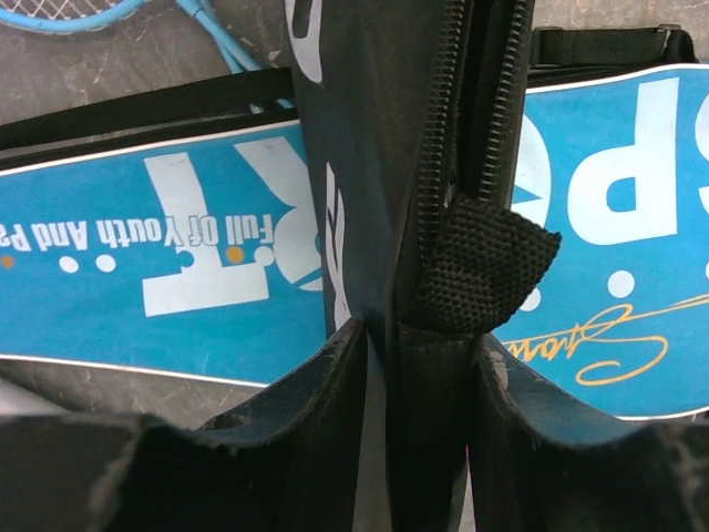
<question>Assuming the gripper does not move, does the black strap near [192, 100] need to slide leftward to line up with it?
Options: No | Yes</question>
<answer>No</answer>
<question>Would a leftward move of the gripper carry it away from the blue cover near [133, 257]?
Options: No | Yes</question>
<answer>No</answer>
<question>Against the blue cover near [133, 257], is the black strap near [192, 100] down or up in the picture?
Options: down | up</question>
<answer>up</answer>
